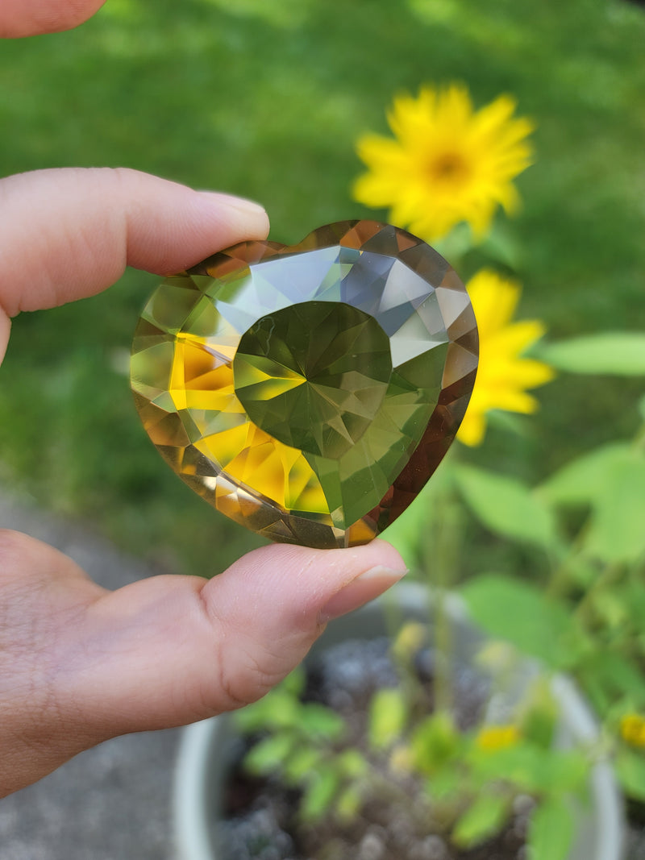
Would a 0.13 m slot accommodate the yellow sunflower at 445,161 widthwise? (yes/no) yes
